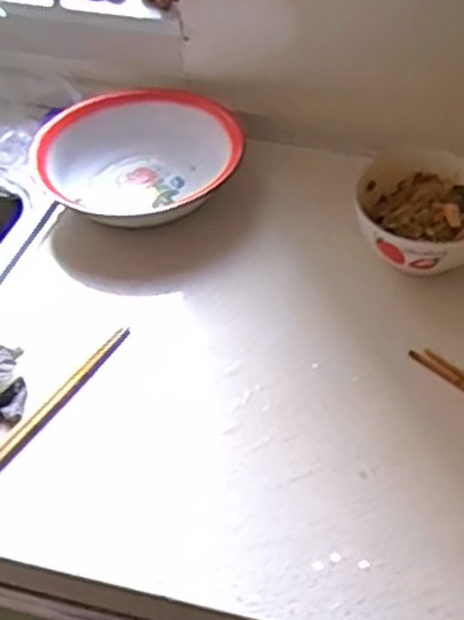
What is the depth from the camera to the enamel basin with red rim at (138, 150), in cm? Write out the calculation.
Edge pixels: (30, 170), (246, 143)
Physical size across the view: about 25.5 cm
Size in pixels = sqrt((246 - 30)^2 + (170 - 143)^2) = 218 px
Focal length: about 790 px
Distance = focal length * physical size / size in pixels = 790 * 25.5 / 218 = 92.4 cm
